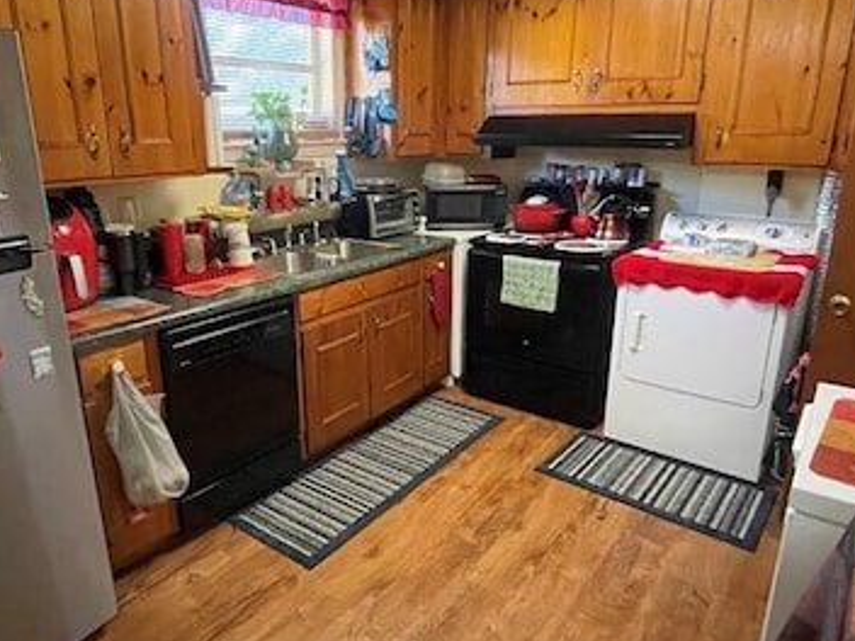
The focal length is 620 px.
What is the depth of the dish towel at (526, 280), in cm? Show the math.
Edges: (501, 284), (560, 284)
Physical size ~ 28.5 cm
Size in pixels = 560 - 501 = 59 px
Distance = focal length * physical size / size in pixels = 620 * 28.5 / 59 = 299.5 cm
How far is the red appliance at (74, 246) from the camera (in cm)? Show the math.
Edges: (57, 195), (82, 307)
Physical size ~ 37.2 cm
Size in pixels = sqrt((82 - 57)**2 + (307 - 195)**2) = 115 px
Distance = focal length * physical size / size in pixels = 620 * 37.2 / 115 = 200.6 cm
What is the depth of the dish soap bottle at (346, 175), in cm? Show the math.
Edges: (340, 152), (349, 197)
Physical size ~ 23.7 cm
Size in pixels = sqrt((349 - 340)**2 + (197 - 152)**2) = 46 px
Distance = focal length * physical size / size in pixels = 620 * 23.7 / 46 = 319.4 cm
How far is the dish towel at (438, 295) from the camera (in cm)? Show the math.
Edges: (437, 266), (441, 325)
Physical size ~ 30.5 cm
Size in pixels = sqrt((441 - 437)**2 + (325 - 266)**2) = 59 px
Distance = focal length * physical size / size in pixels = 620 * 30.5 / 59 = 320.5 cm
